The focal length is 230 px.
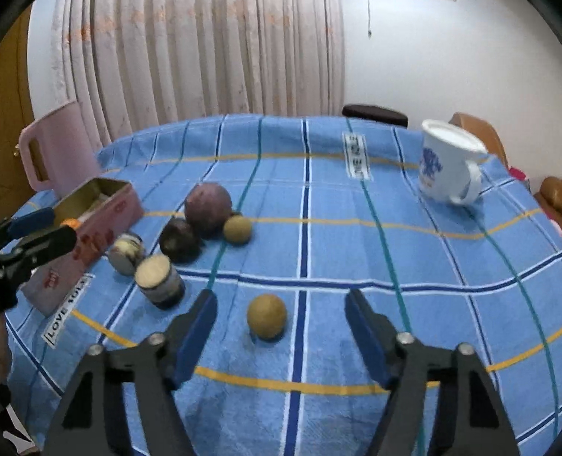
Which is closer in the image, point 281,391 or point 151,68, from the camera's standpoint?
point 281,391

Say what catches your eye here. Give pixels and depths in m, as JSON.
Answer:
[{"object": "purple fruit", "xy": [208, 208], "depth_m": 0.197}, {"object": "white printed mug", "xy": [446, 163], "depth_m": 0.223}, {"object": "blue checked cloth", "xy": [360, 249], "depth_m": 0.195}, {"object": "tin", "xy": [100, 212], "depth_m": 0.197}]

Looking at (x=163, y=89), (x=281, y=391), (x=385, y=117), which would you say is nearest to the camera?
(x=281, y=391)

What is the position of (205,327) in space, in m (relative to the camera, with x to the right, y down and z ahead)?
(-0.034, 0.044, 0.091)

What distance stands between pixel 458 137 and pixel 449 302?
0.23 meters

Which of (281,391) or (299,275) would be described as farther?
(299,275)

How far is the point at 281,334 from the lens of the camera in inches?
5.46

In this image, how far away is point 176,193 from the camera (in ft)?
0.96

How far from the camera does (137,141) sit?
1.344 ft

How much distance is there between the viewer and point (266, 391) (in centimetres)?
10.7

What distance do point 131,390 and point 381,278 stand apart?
206mm

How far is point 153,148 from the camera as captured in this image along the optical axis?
0.40 metres

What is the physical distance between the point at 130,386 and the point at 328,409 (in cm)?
12.9

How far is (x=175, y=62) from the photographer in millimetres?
916

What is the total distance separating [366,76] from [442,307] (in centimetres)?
256.7

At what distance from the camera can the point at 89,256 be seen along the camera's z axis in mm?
188

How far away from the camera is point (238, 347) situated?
0.13 metres

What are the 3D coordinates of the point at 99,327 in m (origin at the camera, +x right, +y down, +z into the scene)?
(-0.154, 0.082, 0.132)
